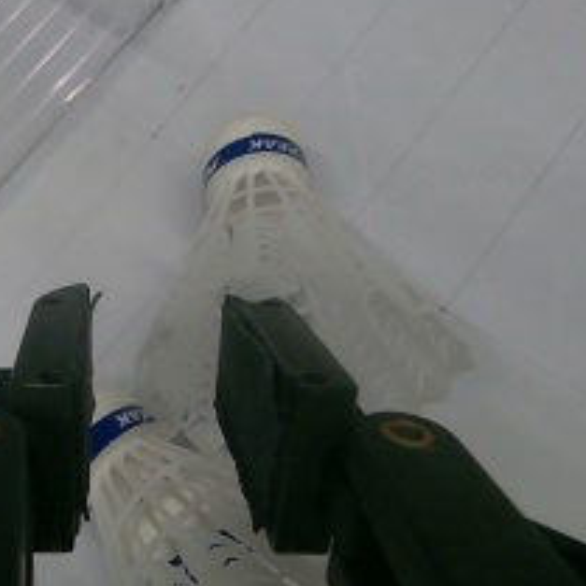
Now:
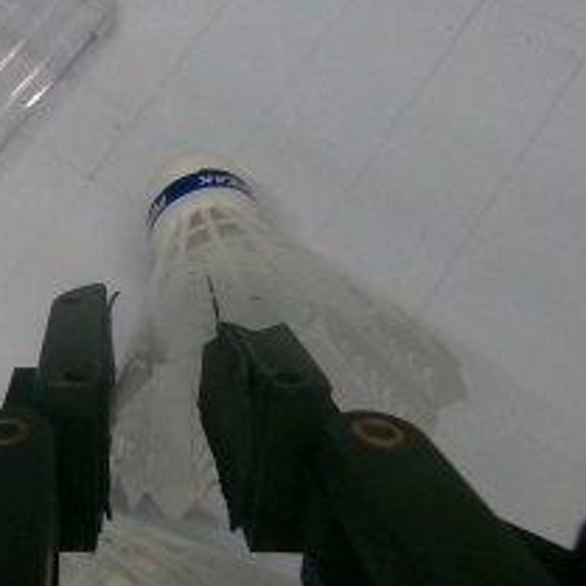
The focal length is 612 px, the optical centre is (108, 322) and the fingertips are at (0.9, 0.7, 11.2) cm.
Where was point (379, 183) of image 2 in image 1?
[433, 150]
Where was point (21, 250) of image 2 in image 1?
[83, 204]
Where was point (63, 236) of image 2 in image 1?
[123, 191]
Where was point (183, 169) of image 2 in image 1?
[238, 132]
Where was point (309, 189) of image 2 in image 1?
[364, 153]
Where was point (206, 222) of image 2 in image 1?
[248, 189]
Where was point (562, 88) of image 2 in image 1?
out of view
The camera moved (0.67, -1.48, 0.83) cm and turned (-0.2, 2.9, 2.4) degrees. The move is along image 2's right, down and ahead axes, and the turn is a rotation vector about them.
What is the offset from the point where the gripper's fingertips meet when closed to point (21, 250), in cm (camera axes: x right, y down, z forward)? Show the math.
In image 1: (83, 204)
Lens distortion: small
With the camera's turn undone = (83, 204) rotated by (0.2, -2.9, -2.4) degrees = (47, 203)
Parallax in y = 203 - 250 = -47 px
Pixels from centre = 203 - 322 = -119 px
Depth = (focal length * move down - pixels from centre * move ahead) / parallax = (612 * (-1.48) - (-119) * 0.83) / (-47) = (-905.76 - (-98.77)) / (-47) = -806.99 / (-47) = 17.2 cm
Right of the camera = (x - centre x) * depth / focal length = (21 - 108) * 17.2 / 612 = -2.4 cm
Down from the camera = (y - centre y) * depth / focal length = (250 - 322) * 17.2 / 612 = -2.0 cm
Offset = (right, down, depth) - fingertips = (-2.4, -2.0, 17.2) - (0.9, 0.7, 11.2) = (-3.3, -2.7, 6.0) cm
Between the fingers? no
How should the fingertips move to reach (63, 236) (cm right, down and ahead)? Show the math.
In image 1: (123, 191)
Lens distortion: small
With the camera's turn undone = (123, 191) rotated by (0.2, -2.9, -2.4) degrees = (86, 189)
Parallax in y = 189 - 236 = -47 px
Pixels from centre = 189 - 322 = -133 px
Depth = (focal length * move down - pixels from centre * move ahead) / parallax = (612 * (-1.48) - (-133) * 0.83) / (-47) = (-905.76 - (-110.39)) / (-47) = -795.37 / (-47) = 16.9 cm
Right of the camera = (x - centre x) * depth / focal length = (63 - 108) * 16.9 / 612 = -1.2 cm
Down from the camera = (y - centre y) * depth / focal length = (236 - 322) * 16.9 / 612 = -2.4 cm
Offset = (right, down, depth) - fingertips = (-1.2, -2.4, 16.9) - (0.9, 0.7, 11.2) = (-2.1, -3.1, 5.7) cm
Between the fingers? no
